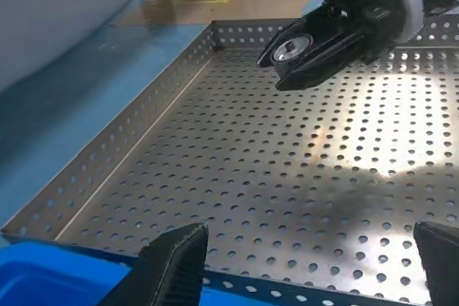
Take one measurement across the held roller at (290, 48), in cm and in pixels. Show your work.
True span ≈ 3.5 cm
Edge pixels: (272, 61), (310, 36)
Apparent span = √((310 − 272)² + (61 − 36)²) = 45 px
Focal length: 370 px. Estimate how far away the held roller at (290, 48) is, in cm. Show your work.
Depth = focal length × true span / apparent span = 370 × 3.5 / 45 = 28.8 cm
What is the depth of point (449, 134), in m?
0.331
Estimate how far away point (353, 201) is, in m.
0.287
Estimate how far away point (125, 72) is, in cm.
52.1
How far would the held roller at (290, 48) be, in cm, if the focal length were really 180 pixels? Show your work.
Depth = focal length × true span / apparent span = 180 × 3.5 / 45 = 14.0 cm
